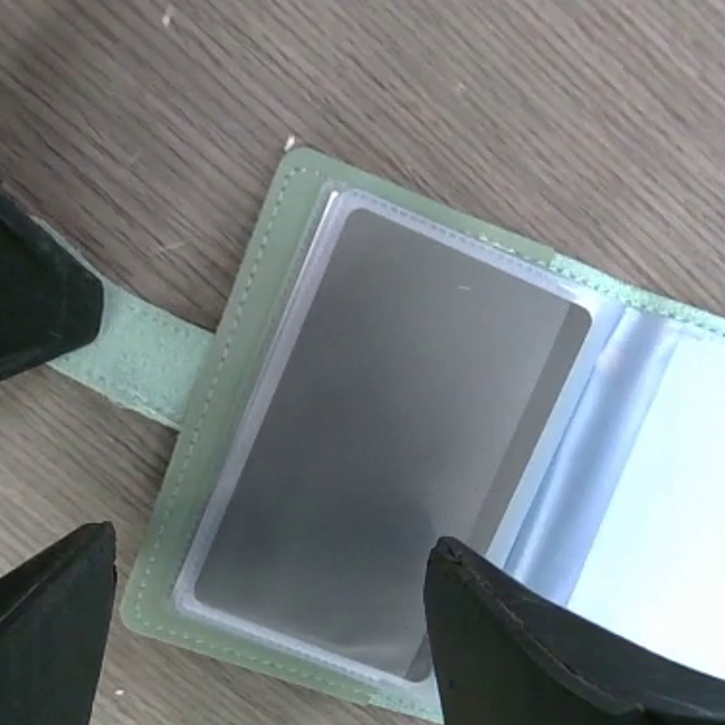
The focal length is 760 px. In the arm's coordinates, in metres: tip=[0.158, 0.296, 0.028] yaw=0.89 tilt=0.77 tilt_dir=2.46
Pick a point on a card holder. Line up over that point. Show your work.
Card holder: at (420, 375)
Spot straight below the gripper: (267, 537)
Offset right in the image ≈ 0.031 m
Offset up in the image ≈ 0.034 m
Image right, in the arm's axes = (cos(yaw), sin(yaw)) = (cos(0.89), sin(0.89)) = (0.629, 0.777)
Image up, in the arm's axes = (-sin(yaw), cos(yaw)) = (-0.777, 0.629)
Move = offset right * image right + offset up * image up = 0.031 * (0.629, 0.777) + 0.034 * (-0.777, 0.629) = (-0.007, 0.045) m
New position = tip + move = (0.158, 0.296) + (-0.007, 0.045) = (0.151, 0.341) m
Length of the move = sqrt((-0.007)^2 + 0.045^2) = 0.046 m
Already lined up (within 0.02 m)? 0.046 >= 0.02, so no
